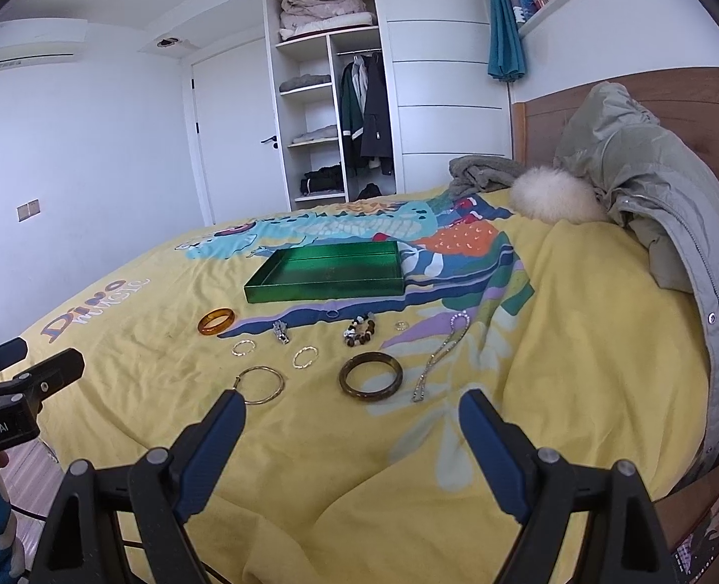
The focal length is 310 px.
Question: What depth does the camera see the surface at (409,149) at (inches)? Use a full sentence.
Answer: Measured from the camera, the surface at (409,149) is 66.1 in away.

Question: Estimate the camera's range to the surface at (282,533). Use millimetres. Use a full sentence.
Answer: The camera is separated from the surface at (282,533) by 179 mm.

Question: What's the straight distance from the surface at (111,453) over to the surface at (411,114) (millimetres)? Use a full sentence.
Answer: The segment joining the surface at (111,453) and the surface at (411,114) has a length of 1923 mm.

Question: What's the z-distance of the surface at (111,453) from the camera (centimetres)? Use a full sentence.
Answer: The z-distance from the camera to the surface at (111,453) is 25.5 cm.

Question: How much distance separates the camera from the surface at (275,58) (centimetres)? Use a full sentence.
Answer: The surface at (275,58) sits 154.5 cm from the camera.

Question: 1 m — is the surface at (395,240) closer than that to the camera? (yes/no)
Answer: yes

